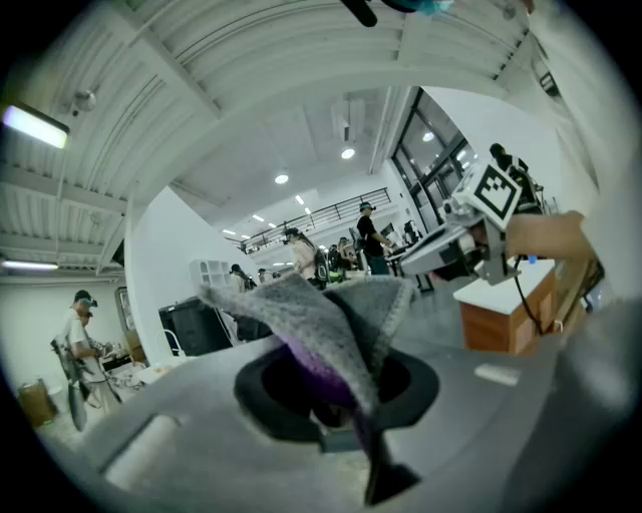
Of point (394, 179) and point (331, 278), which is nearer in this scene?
point (331, 278)

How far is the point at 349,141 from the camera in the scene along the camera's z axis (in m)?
5.605

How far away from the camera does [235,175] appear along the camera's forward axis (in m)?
5.461

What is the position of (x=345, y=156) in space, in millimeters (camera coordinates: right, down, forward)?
(708, -3967, 5513)

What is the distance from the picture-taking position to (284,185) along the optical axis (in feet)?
22.098

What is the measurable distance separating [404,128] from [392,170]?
1784mm

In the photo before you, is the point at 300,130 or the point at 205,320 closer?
the point at 205,320

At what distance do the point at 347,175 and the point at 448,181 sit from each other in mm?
4488

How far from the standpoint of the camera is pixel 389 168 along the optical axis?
5630 mm

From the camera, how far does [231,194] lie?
632.7cm

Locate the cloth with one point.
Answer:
[332,310]

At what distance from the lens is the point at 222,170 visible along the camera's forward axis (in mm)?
4962

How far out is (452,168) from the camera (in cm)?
303.7

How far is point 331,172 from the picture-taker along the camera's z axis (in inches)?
261.61

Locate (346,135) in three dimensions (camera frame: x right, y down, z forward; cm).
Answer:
(59.6, -384.2, 415.1)

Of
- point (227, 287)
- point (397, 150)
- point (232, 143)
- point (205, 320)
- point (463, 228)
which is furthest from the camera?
point (397, 150)

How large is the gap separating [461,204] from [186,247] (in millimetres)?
3849

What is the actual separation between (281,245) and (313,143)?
14.884 feet
